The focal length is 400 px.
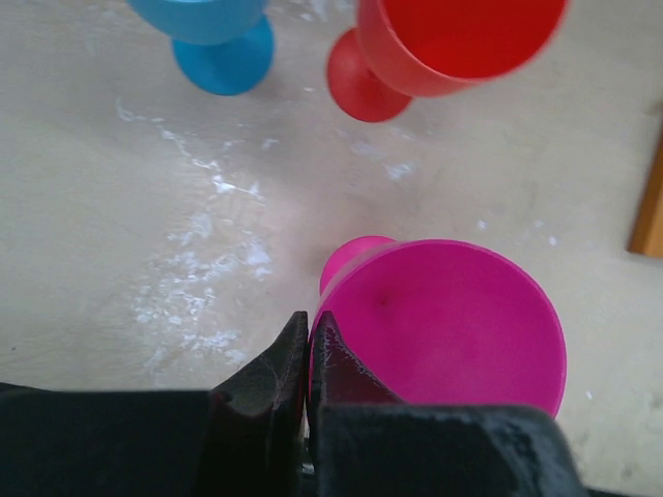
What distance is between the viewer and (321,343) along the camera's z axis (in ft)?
0.353

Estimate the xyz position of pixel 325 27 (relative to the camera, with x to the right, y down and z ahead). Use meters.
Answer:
(-0.008, -0.172, 0.306)

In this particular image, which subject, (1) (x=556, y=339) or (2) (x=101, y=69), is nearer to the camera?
(1) (x=556, y=339)

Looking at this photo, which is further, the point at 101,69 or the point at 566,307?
the point at 566,307

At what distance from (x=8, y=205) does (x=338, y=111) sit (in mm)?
257

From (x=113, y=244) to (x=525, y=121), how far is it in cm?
35.1

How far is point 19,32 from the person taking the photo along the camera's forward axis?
0.914 ft

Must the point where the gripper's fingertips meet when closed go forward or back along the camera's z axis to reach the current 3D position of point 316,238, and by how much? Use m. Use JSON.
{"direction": "forward", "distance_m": 0.183}

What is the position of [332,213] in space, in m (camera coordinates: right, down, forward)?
(-0.004, -0.031, 0.330)

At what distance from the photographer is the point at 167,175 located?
0.307 metres

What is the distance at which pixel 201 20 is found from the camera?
0.158 metres

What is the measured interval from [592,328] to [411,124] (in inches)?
10.29

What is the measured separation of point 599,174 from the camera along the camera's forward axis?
35.7cm

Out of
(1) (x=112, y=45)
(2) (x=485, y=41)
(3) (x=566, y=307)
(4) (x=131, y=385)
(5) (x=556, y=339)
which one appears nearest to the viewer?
(5) (x=556, y=339)

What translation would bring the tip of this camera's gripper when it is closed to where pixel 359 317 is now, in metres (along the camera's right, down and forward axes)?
(0.018, 0.003, 0.027)

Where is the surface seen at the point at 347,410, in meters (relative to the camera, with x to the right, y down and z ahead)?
(0.001, 0.013, 0.032)

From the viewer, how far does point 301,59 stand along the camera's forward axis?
307 mm

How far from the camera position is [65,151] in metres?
0.295

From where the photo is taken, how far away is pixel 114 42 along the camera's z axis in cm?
28.7

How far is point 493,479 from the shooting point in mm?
28

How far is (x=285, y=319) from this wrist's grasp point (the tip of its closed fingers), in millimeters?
197

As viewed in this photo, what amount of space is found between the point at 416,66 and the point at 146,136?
22.3cm

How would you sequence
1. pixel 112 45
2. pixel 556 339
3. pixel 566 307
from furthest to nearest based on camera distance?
pixel 566 307 > pixel 112 45 > pixel 556 339

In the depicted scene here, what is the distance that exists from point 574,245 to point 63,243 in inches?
16.95

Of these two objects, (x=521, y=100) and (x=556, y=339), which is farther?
(x=521, y=100)

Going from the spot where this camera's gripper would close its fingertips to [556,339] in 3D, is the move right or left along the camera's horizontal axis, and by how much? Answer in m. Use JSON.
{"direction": "right", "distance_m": 0.081}
